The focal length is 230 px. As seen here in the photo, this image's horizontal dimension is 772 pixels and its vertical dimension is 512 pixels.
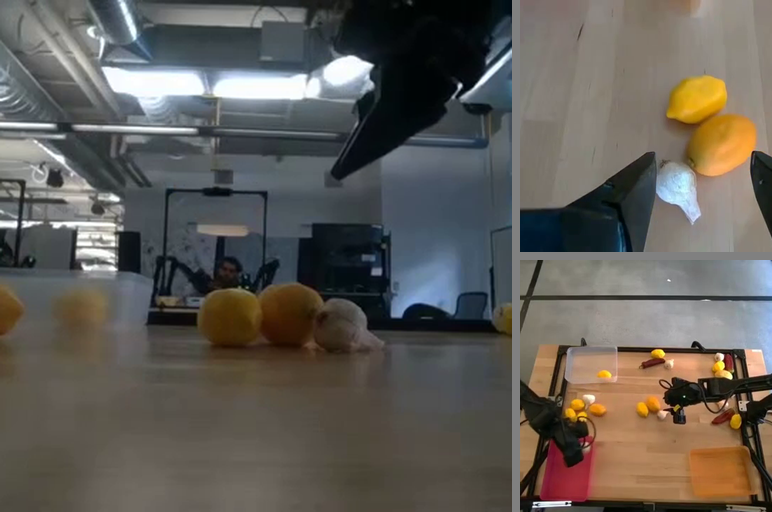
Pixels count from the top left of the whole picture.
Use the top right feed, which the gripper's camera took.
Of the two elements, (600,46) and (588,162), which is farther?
(600,46)

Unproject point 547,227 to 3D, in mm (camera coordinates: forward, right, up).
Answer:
(39, -16, -17)

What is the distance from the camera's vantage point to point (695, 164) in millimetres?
216

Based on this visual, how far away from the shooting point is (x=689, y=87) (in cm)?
23.0

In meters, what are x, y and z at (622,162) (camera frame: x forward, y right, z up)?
(0.252, -0.025, -0.040)

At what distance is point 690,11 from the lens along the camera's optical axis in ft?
1.031

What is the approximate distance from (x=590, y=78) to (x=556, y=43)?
0.068m

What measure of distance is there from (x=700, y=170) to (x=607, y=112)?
0.125 meters

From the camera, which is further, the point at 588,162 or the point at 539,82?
the point at 539,82

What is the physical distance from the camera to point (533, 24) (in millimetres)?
315

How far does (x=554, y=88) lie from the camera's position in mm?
284

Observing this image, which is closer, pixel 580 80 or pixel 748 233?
pixel 748 233

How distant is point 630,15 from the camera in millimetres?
315

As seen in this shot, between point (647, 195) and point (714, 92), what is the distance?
16.7 cm

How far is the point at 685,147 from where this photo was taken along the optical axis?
0.253 m

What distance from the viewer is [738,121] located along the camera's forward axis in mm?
211

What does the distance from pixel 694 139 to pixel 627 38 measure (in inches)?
6.65

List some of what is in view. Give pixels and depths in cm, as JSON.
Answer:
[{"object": "garlic bulb", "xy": [677, 185], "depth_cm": 20.6}, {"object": "yellow lemon", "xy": [696, 98], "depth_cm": 22.6}, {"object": "orange lemon", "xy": [721, 144], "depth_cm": 20.1}]
